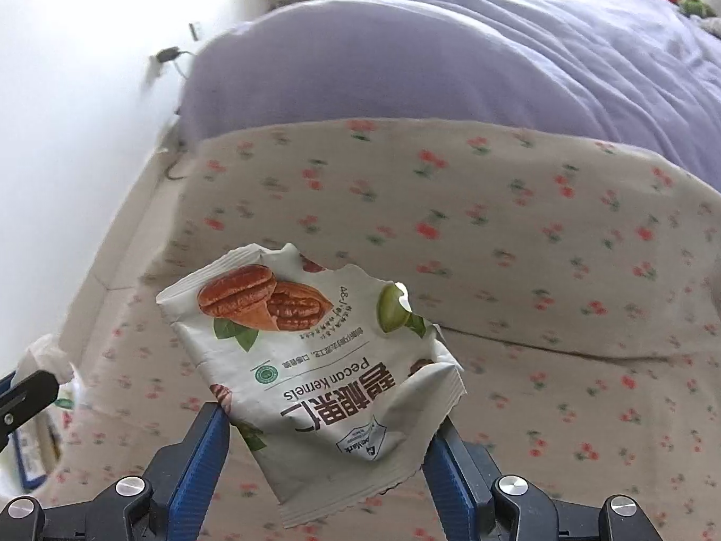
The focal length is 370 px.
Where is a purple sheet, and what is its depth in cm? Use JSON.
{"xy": [489, 36], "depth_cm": 18.3}
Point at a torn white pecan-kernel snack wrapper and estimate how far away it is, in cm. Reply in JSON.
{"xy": [336, 385], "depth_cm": 10.3}
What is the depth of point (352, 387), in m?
0.103
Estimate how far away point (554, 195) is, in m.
0.174
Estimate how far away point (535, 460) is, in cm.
20.2
